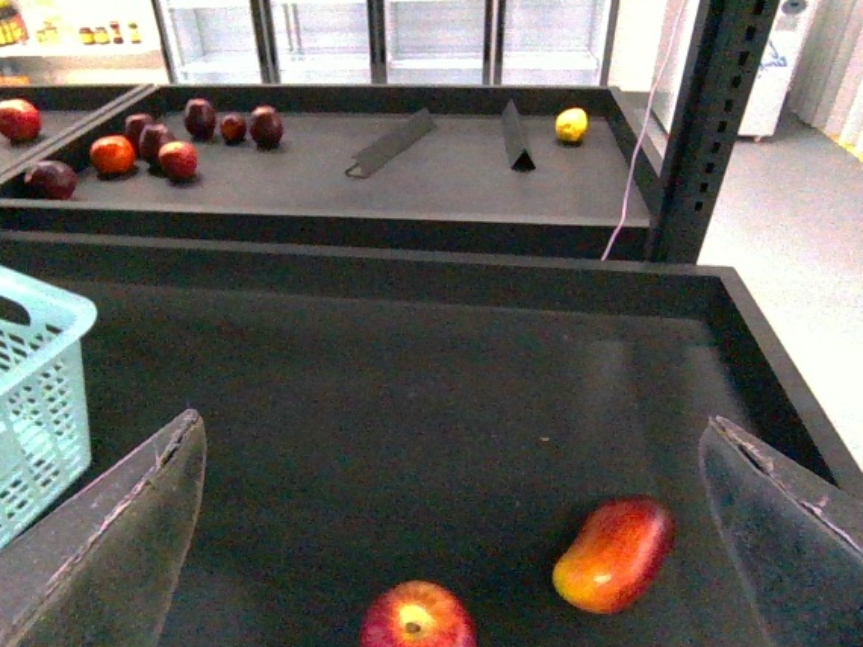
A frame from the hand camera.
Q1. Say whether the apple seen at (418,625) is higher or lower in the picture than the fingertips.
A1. lower

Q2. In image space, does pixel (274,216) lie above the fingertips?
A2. yes

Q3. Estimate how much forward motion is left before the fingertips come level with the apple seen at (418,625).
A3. 16.8cm

